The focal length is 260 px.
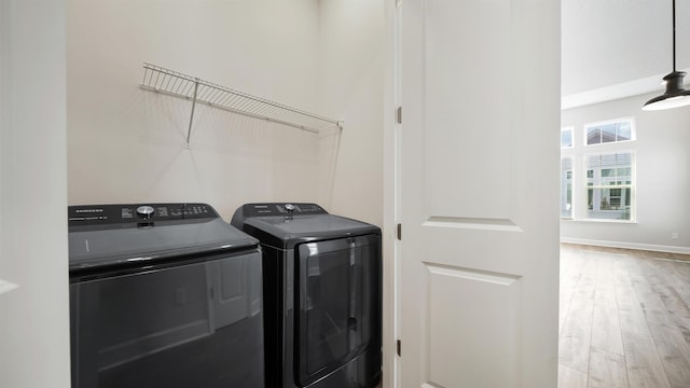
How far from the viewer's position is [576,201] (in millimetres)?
6582

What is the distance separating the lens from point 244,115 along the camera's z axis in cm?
179

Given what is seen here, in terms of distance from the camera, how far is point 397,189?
56.6 inches

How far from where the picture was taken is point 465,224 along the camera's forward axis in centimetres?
122

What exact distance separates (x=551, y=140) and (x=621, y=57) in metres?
4.56

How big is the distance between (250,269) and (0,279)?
693 millimetres

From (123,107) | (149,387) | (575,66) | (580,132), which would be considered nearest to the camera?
(149,387)

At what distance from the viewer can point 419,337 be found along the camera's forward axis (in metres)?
1.34

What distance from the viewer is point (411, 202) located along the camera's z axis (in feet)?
4.53

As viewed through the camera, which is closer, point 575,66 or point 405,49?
point 405,49

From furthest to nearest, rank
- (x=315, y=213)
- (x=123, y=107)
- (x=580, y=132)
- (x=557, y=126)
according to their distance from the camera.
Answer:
(x=580, y=132), (x=315, y=213), (x=123, y=107), (x=557, y=126)

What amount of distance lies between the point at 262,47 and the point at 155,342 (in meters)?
1.85

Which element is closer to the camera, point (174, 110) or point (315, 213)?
point (174, 110)

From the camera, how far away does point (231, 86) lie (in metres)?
1.73

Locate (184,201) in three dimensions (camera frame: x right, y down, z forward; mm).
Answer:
(-931, 41, 1533)

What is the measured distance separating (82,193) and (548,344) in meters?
2.11

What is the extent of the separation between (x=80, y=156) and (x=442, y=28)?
1.83m

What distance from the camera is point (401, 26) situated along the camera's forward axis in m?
1.43

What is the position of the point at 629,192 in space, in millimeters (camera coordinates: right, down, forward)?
(6430, -37, 5969)

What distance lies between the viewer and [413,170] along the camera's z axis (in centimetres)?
137

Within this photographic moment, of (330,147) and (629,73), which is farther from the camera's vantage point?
(629,73)

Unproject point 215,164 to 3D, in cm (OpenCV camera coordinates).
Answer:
(-82, -19, 166)

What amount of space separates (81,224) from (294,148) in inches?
51.2
